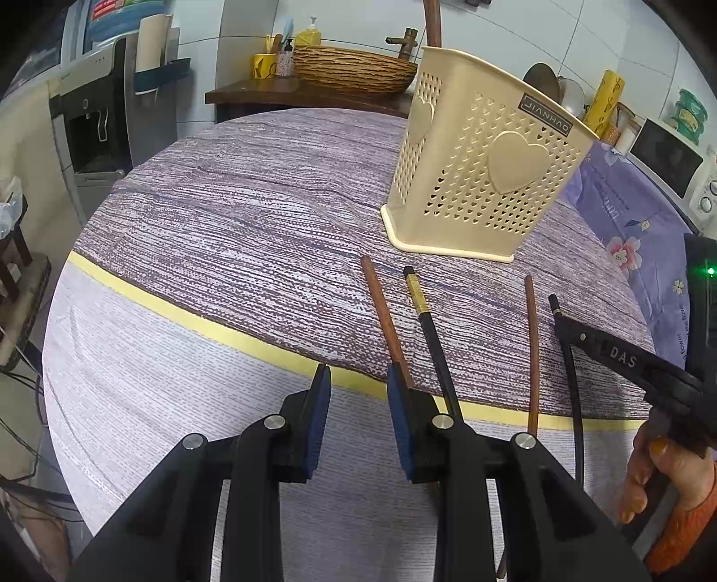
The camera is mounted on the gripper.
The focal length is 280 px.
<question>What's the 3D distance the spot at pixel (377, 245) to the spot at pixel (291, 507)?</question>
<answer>Roughly 186 mm.</answer>
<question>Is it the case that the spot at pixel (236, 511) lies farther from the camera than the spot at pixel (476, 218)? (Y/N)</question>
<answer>N.</answer>
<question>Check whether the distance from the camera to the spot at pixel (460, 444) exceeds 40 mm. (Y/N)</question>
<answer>Y.</answer>
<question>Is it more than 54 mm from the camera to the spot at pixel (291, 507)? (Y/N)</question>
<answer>Y.</answer>
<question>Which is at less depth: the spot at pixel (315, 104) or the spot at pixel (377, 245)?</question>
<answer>The spot at pixel (377, 245).</answer>
